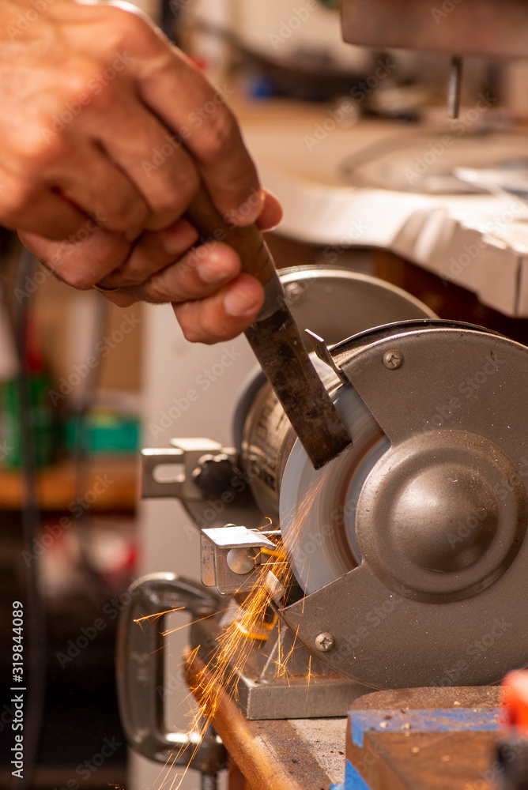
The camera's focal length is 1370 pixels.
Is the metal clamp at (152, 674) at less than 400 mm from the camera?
no
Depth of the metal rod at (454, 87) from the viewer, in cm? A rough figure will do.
80 cm
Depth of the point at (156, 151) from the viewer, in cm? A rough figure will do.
56 cm
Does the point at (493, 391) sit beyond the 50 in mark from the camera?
no
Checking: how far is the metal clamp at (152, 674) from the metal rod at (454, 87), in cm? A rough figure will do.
38 cm
